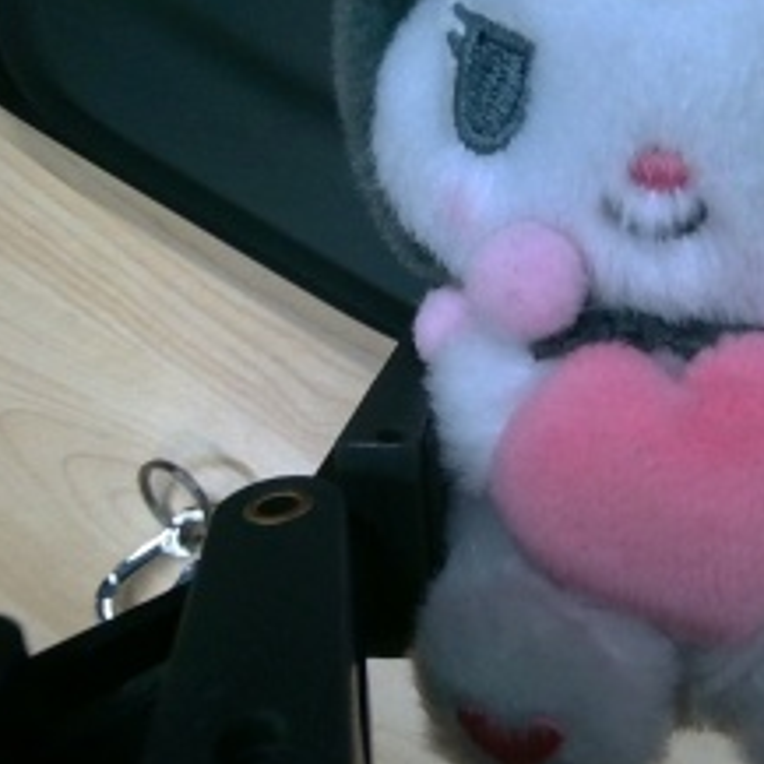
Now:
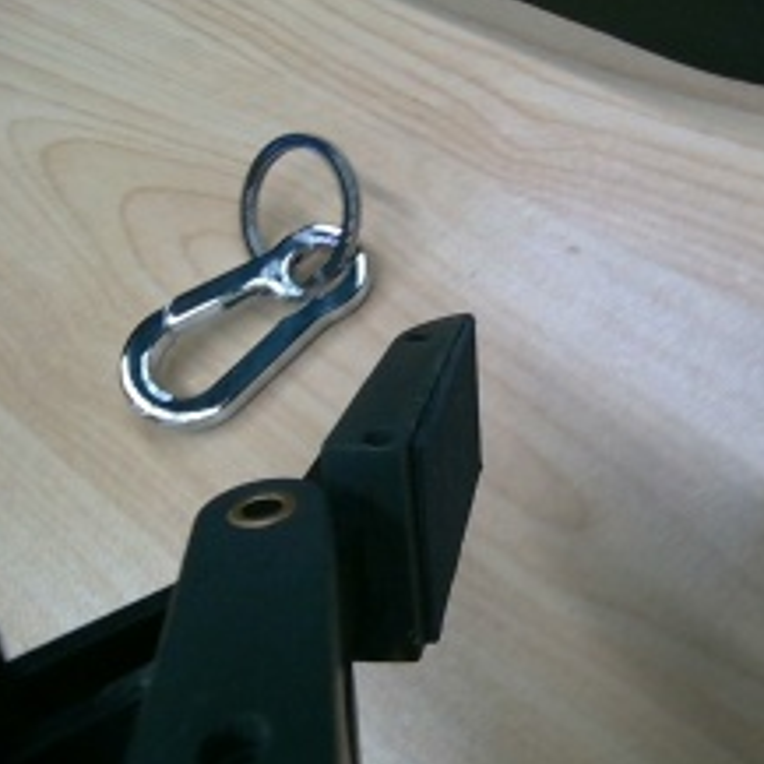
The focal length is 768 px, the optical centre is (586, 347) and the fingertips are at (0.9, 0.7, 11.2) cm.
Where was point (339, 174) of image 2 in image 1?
[186, 485]
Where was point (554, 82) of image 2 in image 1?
[330, 362]
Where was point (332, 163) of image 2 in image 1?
[179, 478]
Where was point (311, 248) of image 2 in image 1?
[190, 523]
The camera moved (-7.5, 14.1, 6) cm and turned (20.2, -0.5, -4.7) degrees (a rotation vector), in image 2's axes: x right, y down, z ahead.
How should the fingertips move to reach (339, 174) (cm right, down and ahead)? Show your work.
Match in image 1: (186, 485)
Lens distortion: small
Corrected for the turn = (186, 485) rotated by (-20.2, 0.5, 4.7) degrees = (120, 755)
Parallax in y = 755 - 174 = 581 px
Pixels from centre = 755 - 347 = 408 px
Depth = (focal length * move down - pixels from centre * move ahead) / parallax = (768 * 14.1 - 408 * 6) / 581 = (10828.8 - 2448) / 581 = 8380.8 / 581 = 14.4 cm
Right of the camera = (x - centre x) * depth / focal length = (339 - 586) * 14.4 / 768 = -4.6 cm
Down from the camera = (y - centre y) * depth / focal length = (174 - 347) * 14.4 / 768 = -3.2 cm
From the fingertips = (right, down, depth) - fingertips = (-4.6, -3.2, 14.4) - (0.9, 0.7, 11.2) = (-5.5, -3.9, 3.2) cm
Would the fingertips close on that exact spot? no
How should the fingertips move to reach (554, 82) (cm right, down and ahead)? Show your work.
Match in image 1: (330, 362)
Lens distortion: small
Corrected for the turn = (330, 362) rotated by (-20.2, 0.5, 4.7) degrees = (308, 623)
Parallax in y = 623 - 82 = 541 px
Pixels from centre = 623 - 347 = 276 px
Depth = (focal length * move down - pixels from centre * move ahead) / parallax = (768 * 14.1 - 276 * 6) / 541 = (10828.8 - 1656) / 541 = 9172.8 / 541 = 17.0 cm
Right of the camera = (x - centre x) * depth / focal length = (554 - 586) * 17.0 / 768 = -0.7 cm
Down from the camera = (y - centre y) * depth / focal length = (82 - 347) * 17.0 / 768 = -5.9 cm
From the fingertips = (right, down, depth) - fingertips = (-0.7, -5.9, 17.0) - (0.9, 0.7, 11.2) = (-1.6, -6.6, 5.8) cm
Would the fingertips close on that exact spot? no
